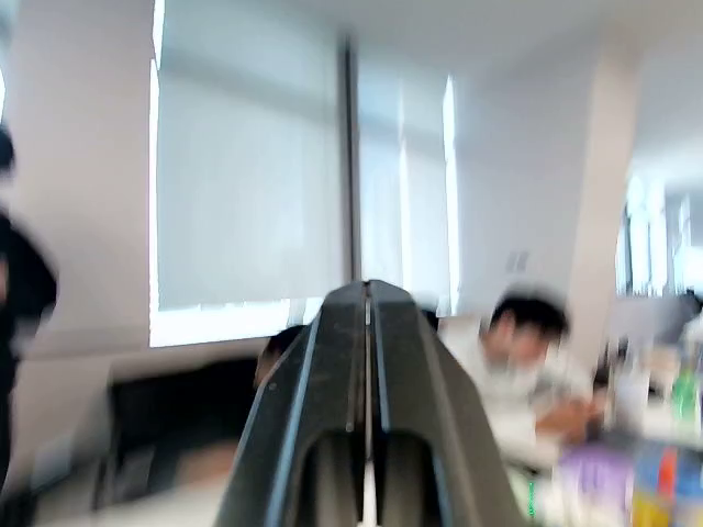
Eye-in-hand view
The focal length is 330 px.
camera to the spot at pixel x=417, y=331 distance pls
about 6.8 cm
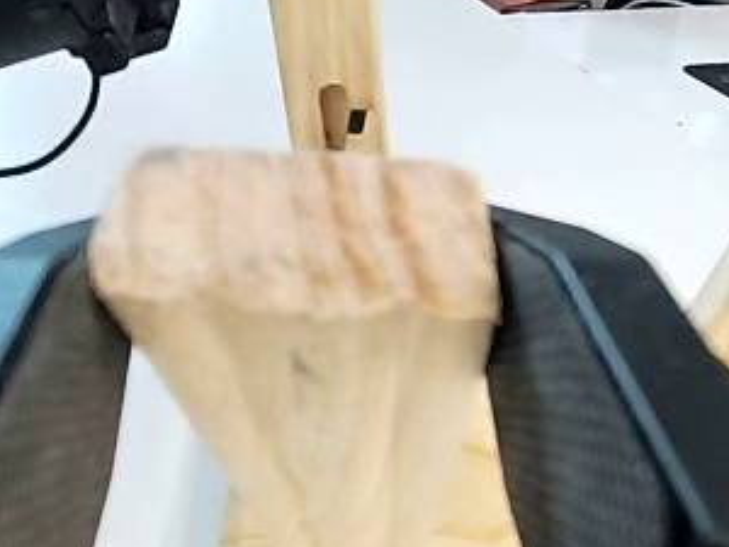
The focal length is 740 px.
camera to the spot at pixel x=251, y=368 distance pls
about 9.2 cm
